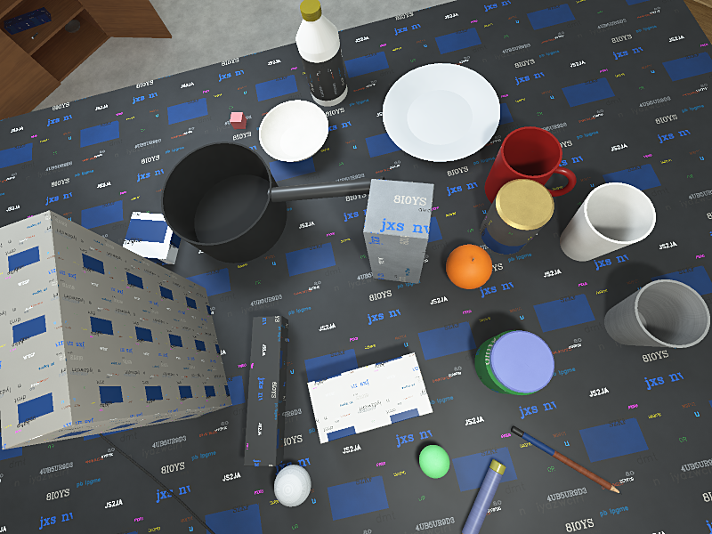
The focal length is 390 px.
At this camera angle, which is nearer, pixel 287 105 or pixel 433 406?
pixel 433 406

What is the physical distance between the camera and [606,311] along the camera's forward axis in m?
0.573

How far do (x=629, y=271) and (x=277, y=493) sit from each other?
588 mm

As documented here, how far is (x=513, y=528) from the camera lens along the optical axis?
50.8 centimetres

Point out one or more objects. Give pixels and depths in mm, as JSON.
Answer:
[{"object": "cup", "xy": [659, 316], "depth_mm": 534}, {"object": "cube", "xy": [238, 120], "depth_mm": 707}, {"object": "jar", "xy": [514, 363], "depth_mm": 472}, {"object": "box", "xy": [266, 392], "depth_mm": 549}]

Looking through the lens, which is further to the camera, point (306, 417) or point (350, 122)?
point (350, 122)

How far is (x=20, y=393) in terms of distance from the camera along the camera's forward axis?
0.308 metres

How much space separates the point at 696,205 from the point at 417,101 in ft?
1.532

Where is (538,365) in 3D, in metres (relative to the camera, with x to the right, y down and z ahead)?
(0.218, 0.117, 0.469)

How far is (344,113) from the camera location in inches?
28.11

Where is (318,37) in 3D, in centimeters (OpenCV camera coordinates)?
(-5.7, -34.5, 59.3)

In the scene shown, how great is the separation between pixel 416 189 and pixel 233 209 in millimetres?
364

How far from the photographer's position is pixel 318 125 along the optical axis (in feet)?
2.283

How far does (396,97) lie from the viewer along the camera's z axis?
2.280 feet

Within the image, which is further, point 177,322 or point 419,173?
point 419,173

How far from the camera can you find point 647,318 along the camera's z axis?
0.555 meters

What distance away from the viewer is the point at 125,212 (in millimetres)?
700

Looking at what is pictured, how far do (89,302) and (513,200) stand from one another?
1.616 ft
